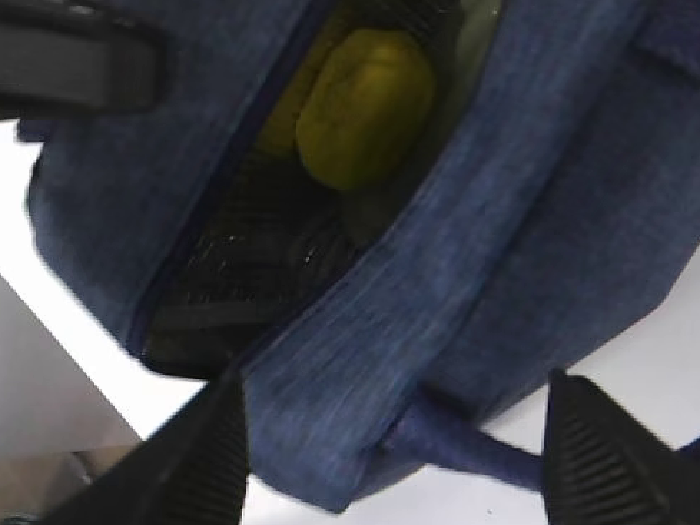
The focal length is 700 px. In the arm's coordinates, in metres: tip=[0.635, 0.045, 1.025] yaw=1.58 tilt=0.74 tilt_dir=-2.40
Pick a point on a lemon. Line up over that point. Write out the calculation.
Lemon: at (367, 110)
Spot straight below the gripper: (640, 376)
Error right in the picture ≈ -0.081 m
Error up in the picture ≈ 0.106 m
Picture right, in the arm's axes = (cos(yaw), sin(yaw)) = (cos(1.58), sin(1.58)) = (-0.009, 1.000)
Picture up, in the arm's axes = (-sin(yaw), cos(yaw)) = (-1.000, -0.009)
Move = error right × picture right + error up × picture up = -0.081 × (-0.009, 1.000) + 0.106 × (-1.000, -0.009) = (-0.105, -0.082) m
Target = tip + move = (0.635, 0.045) + (-0.105, -0.082) = (0.530, -0.037) m
Length of the move = √((-0.105)² + (-0.082)²) = 0.133 m
Lined up already (within 0.02 m)? 0.133 ≥ 0.02, so no
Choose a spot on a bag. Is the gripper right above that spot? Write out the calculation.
Bag: at (547, 218)
Spot straight below the gripper: (640, 376)
Error right in the picture ≈ 0.009 m (measured in the arm's xy plane; from this camera angle, the point appears left of the landing spot)
Error up in the picture ≈ 0.044 m
Picture right, in the arm's axes = (cos(yaw), sin(yaw)) = (cos(1.58), sin(1.58)) = (-0.009, 1.000)
Picture up, in the arm's axes = (-sin(yaw), cos(yaw)) = (-1.000, -0.009)
Move = error right × picture right + error up × picture up = 0.009 × (-0.009, 1.000) + 0.044 × (-1.000, -0.009) = (-0.044, 0.009) m
Target = tip + move = (0.635, 0.045) + (-0.044, 0.009) = (0.591, 0.054) m
Length of the move = √((-0.044)² + 0.009²) = 0.045 m
Lined up (within 0.02 m)? 0.045 ≥ 0.02, so no
